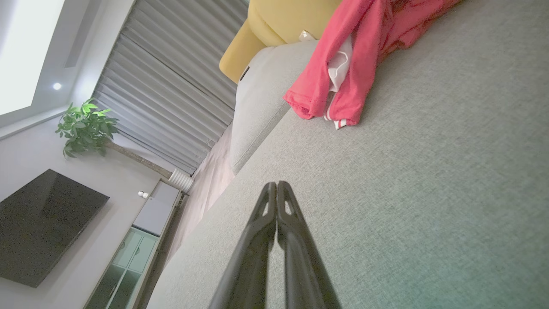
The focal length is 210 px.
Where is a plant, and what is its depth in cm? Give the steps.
Pixel: (85, 128)
Opposite edges: (69, 157), (100, 109)
Size in pixels = √((100 − 69)² + (157 − 109)²) = 57 px
Physical size ≈ 79.8 cm
Distance from the camera = focal length × physical size ÷ size in pixels = 210 × 79.8 ÷ 57 = 294.0 cm
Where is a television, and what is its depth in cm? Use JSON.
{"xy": [43, 222], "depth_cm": 189.6}
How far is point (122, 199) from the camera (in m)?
2.844
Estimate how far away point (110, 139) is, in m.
3.163
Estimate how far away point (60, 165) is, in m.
2.565
